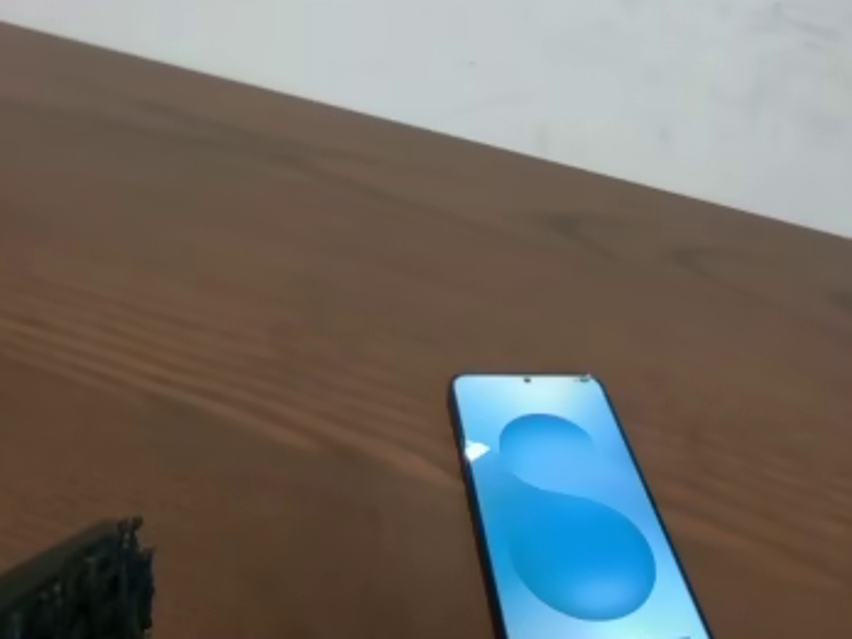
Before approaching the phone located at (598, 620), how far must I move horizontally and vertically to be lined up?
The move is 2.9 cm right and 15.1 cm down.

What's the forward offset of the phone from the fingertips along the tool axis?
Something like 12.4 cm.

